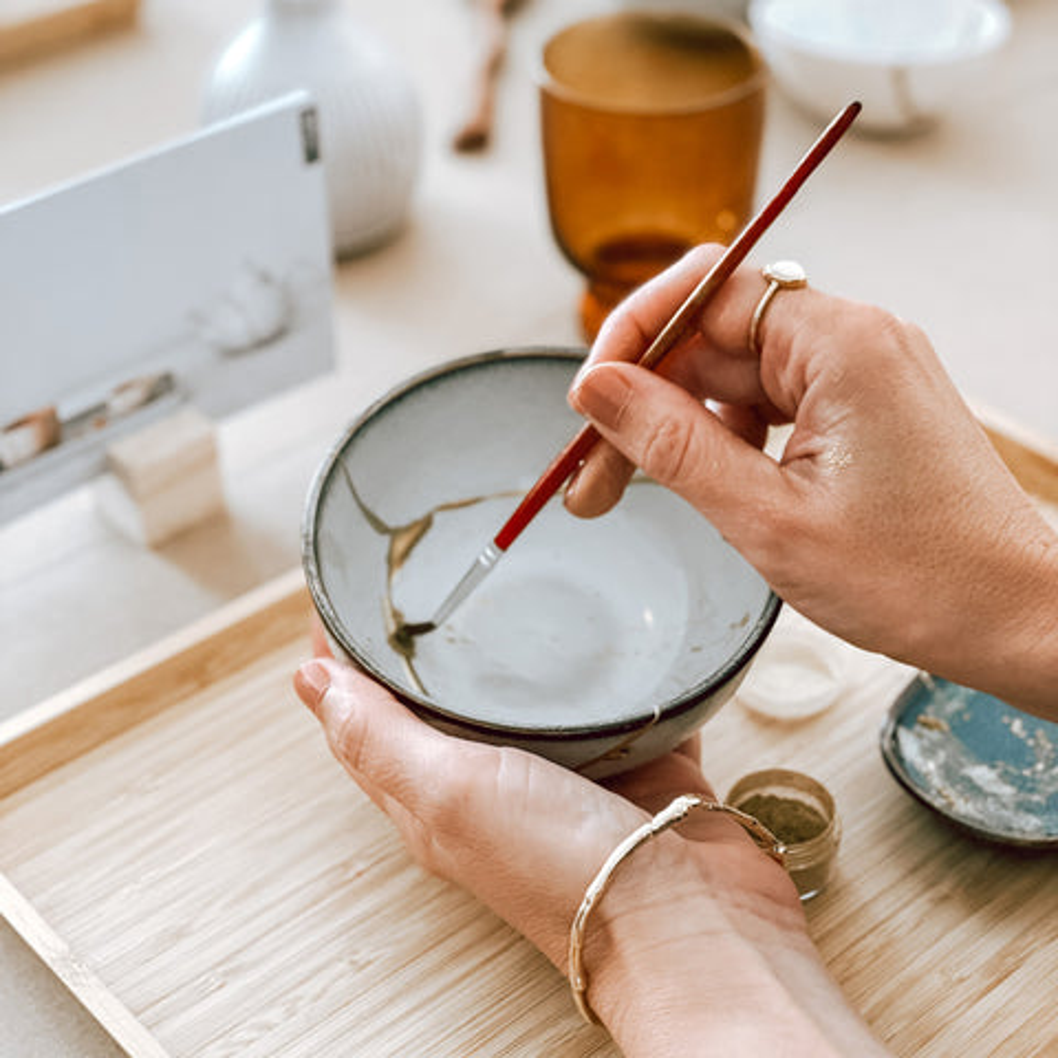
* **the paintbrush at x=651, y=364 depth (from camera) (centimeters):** 52
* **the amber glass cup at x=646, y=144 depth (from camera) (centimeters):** 68
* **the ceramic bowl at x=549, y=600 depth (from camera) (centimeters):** 58
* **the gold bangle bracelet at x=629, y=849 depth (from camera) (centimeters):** 49
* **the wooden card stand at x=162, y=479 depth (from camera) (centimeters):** 63
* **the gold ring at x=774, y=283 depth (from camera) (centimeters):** 52
